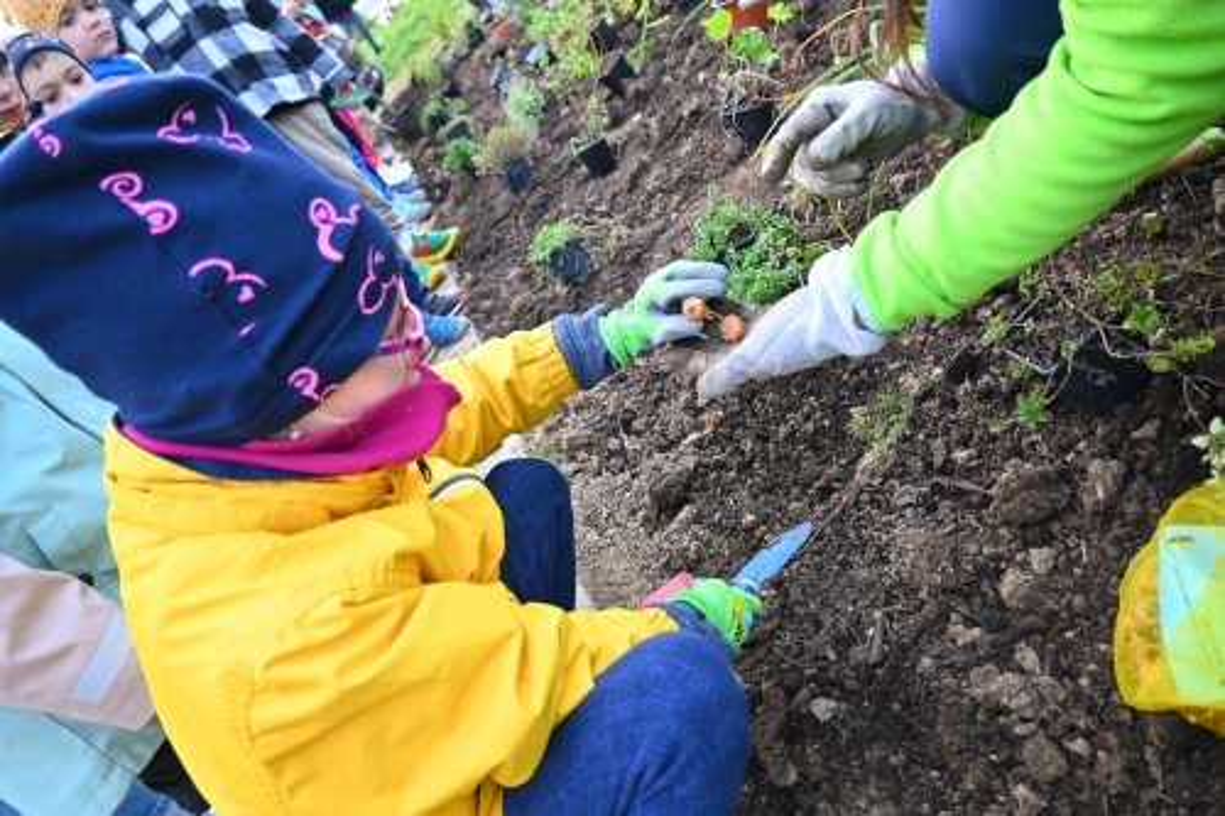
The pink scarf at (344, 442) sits 0.727 metres from the camera.
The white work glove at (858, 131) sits 0.905 metres from the camera.
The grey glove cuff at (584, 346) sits 0.933 metres from the camera.
